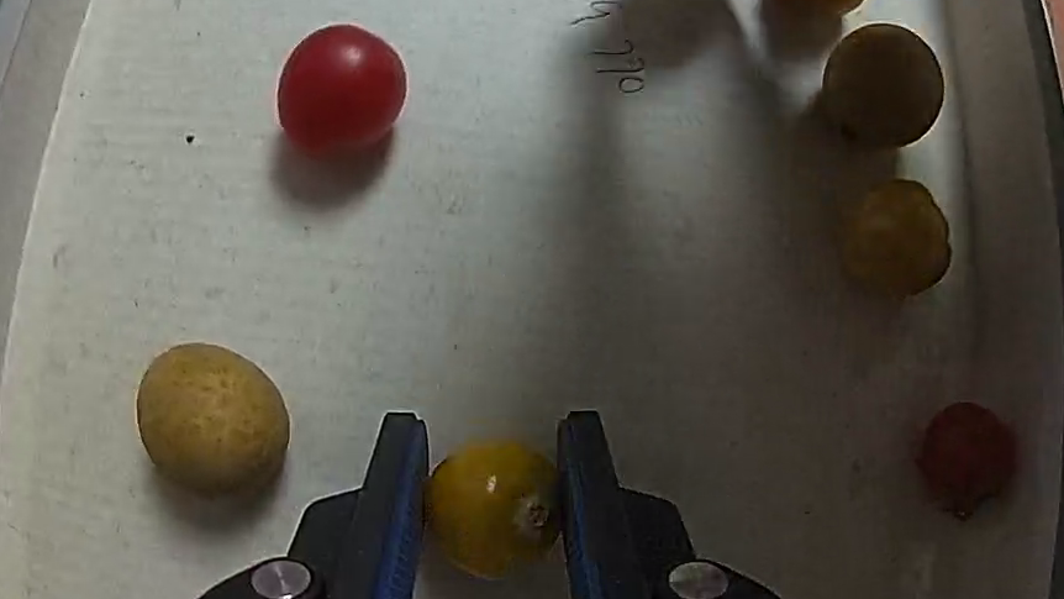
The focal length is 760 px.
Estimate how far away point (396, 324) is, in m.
0.13
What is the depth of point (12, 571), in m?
0.12
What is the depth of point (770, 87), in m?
0.15
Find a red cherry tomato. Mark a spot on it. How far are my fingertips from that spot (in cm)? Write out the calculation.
Where the fingertips would meet: pixel (492, 436), depth ≈ 13.1 cm
Red cherry tomato: pixel (338, 95), depth ≈ 12.4 cm
Forward = object depth - fingertip depth = 12.4 - 13.1 = -0.7 cm
Right of the fingertips ≈ -2.6 cm
Down from the fingertips ≈ -5.9 cm
Total distance = √(forward² + right² + down²) = √((-0.7)² + (-2.6)² + (-5.9)²) = 6.5 cm
